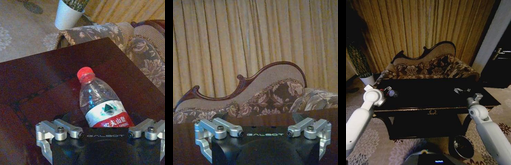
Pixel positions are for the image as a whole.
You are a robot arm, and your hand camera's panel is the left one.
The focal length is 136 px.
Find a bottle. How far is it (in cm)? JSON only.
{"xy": [100, 105], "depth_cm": 20.2}
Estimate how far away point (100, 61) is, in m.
0.362
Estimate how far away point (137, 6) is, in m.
1.883
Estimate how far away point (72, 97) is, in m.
0.253
